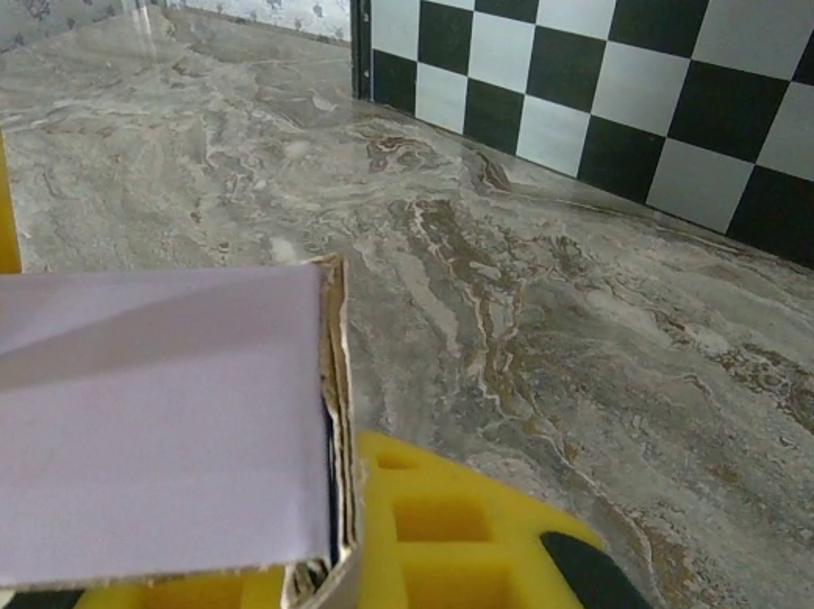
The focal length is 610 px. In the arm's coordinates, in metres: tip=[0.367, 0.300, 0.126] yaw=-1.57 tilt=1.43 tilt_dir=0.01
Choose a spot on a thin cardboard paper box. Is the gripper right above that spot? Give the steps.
Thin cardboard paper box: pixel (133, 431)
Where the gripper would land: (324, 467)
Offset right in the picture: about -0.016 m
Offset up in the picture: about -0.020 m, ignoring height (the point only appears above the landing spot because of the viewpoint)
Picture right, in the arm's axes = (cos(yaw), sin(yaw)) = (cos(-1.57), sin(-1.57)) = (0.001, -1.000)
Picture up, in the arm's axes = (-sin(yaw), cos(yaw)) = (1.000, 0.001)
Move = offset right * picture right + offset up * picture up = -0.016 * (0.001, -1.000) + (-0.020) * (1.000, 0.001) = (-0.020, 0.016) m
Goal = tip + move = (0.367, 0.300) + (-0.020, 0.016) = (0.347, 0.316) m
Length of the move = sqrt((-0.020)^2 + 0.016^2) = 0.026 m
Lined up (within 0.02 m)? 0.026 >= 0.02, so no
